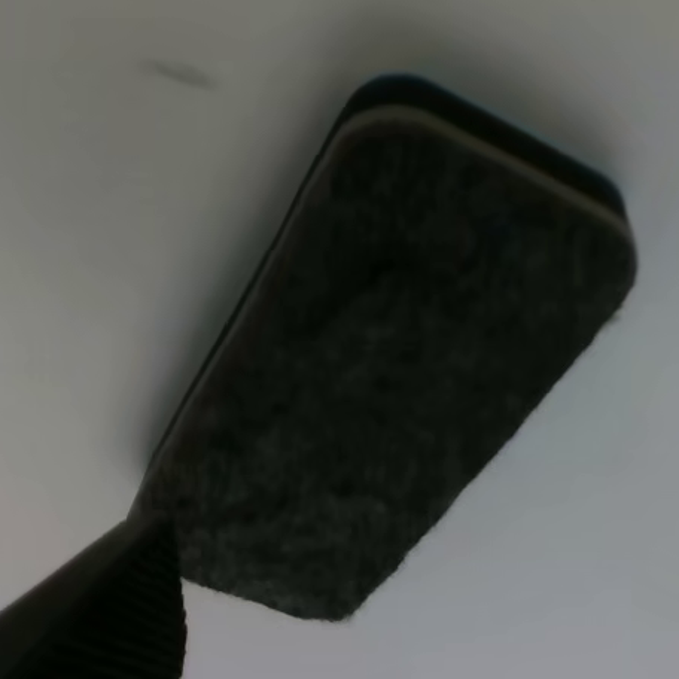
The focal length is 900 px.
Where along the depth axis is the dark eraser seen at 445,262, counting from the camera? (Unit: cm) 14.3 cm
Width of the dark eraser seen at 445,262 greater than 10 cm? no
